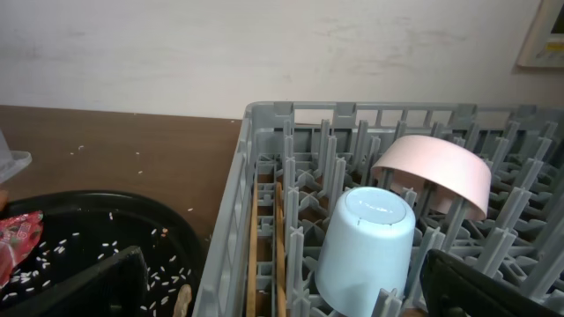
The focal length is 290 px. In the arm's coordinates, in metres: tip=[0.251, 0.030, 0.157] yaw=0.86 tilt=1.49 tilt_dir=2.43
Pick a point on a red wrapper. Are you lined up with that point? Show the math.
Red wrapper: pixel (22, 227)
Spot straight below the gripper: below the image
Error right in the image ≈ -0.299 m
Error up in the image ≈ 0.178 m
Image right, in the arm's axes = (cos(yaw), sin(yaw)) = (cos(0.86), sin(0.86)) = (0.652, 0.758)
Image up, in the arm's axes = (-sin(yaw), cos(yaw)) = (-0.758, 0.652)
Move = error right × image right + error up × image up = -0.299 × (0.652, 0.758) + 0.178 × (-0.758, 0.652) = (-0.330, -0.111) m
Goal = tip + move = (0.251, 0.030) + (-0.330, -0.111) = (-0.079, -0.081) m
Distance to move = √((-0.330)² + (-0.111)²) = 0.348 m
Lined up (within 0.02 m)? 0.348 ≥ 0.02, so no
